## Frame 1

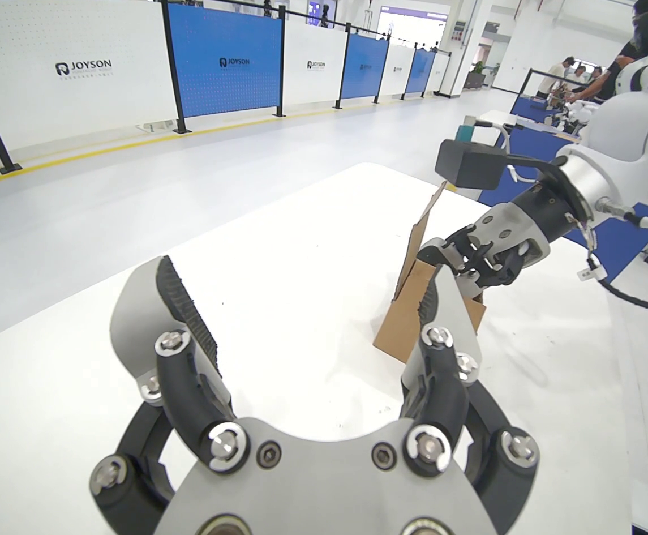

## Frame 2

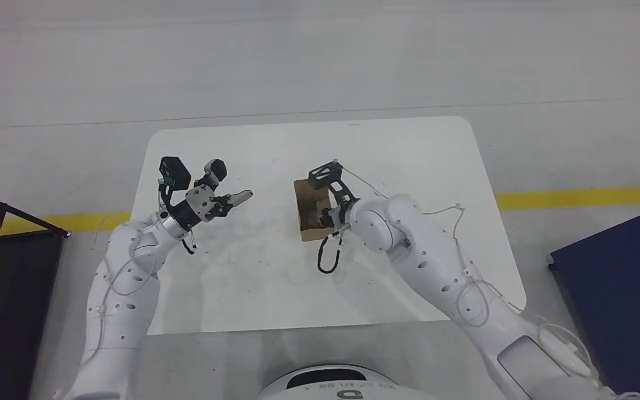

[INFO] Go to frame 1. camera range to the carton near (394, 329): 0.3 m
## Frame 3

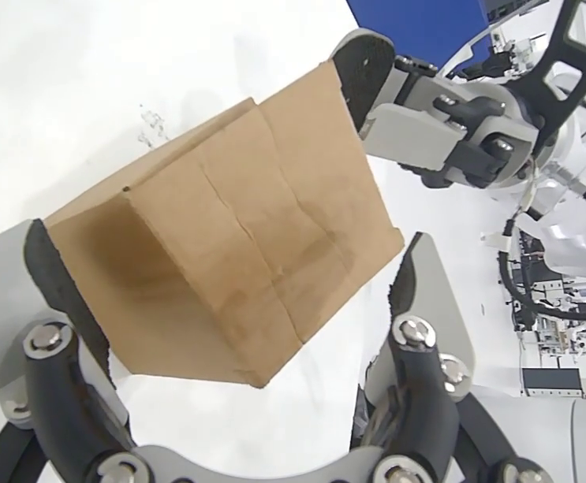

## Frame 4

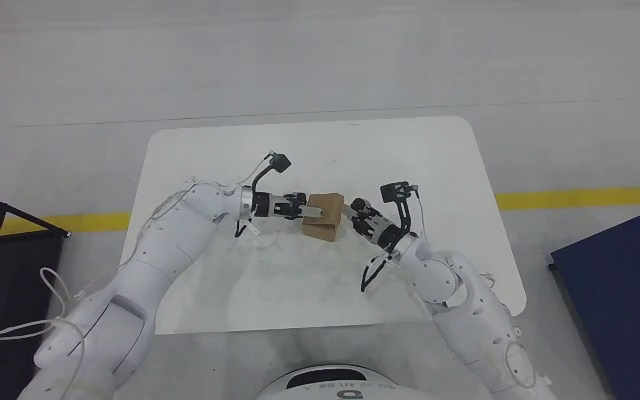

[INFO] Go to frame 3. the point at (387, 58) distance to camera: 0.2 m
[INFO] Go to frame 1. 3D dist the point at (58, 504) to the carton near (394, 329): 0.3 m
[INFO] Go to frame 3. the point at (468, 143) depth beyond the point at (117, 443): 0.1 m
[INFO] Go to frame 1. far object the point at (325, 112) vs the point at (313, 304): the point at (325, 112)
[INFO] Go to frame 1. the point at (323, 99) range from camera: 3.9 m
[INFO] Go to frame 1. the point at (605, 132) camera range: 0.2 m
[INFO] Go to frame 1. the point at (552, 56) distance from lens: 4.8 m
